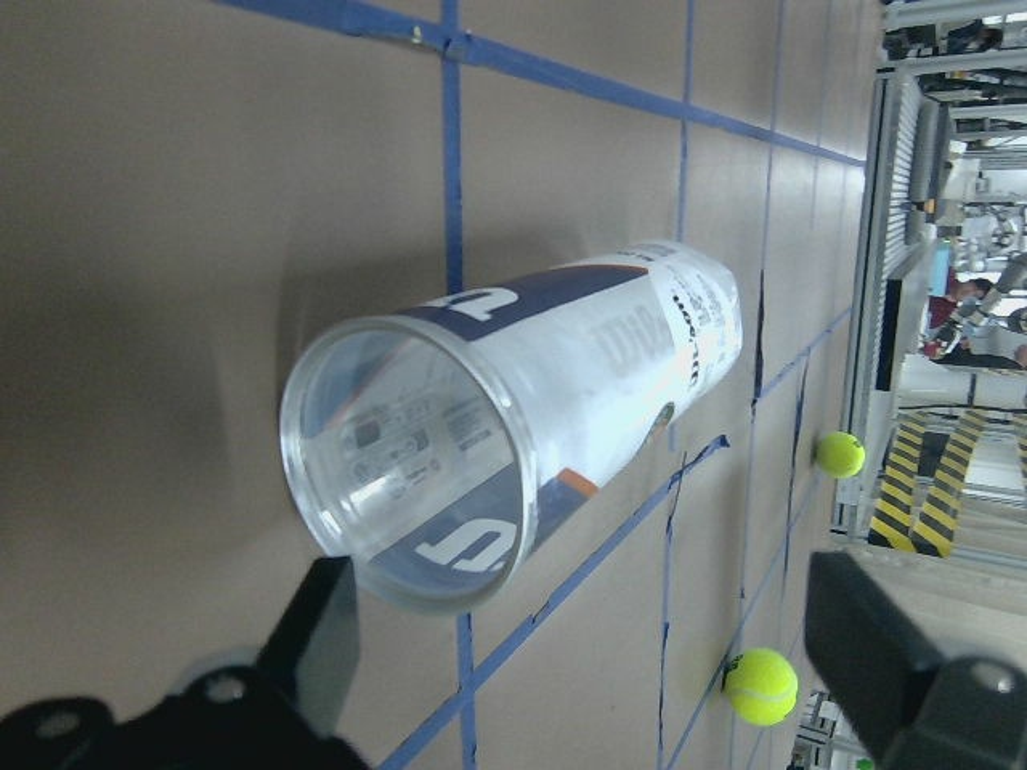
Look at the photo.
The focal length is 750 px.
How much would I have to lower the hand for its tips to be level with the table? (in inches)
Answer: 3.5 inches
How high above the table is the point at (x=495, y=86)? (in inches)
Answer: 0.0 inches
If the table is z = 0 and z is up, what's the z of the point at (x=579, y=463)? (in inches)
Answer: 2.9 inches
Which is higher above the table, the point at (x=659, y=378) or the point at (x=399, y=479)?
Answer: The point at (x=659, y=378)
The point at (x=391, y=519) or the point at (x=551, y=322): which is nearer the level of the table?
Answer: The point at (x=391, y=519)
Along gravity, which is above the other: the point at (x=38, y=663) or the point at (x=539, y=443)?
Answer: The point at (x=539, y=443)
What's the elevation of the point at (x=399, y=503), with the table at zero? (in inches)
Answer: 0.7 inches
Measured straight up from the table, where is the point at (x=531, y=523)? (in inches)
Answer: 2.9 inches
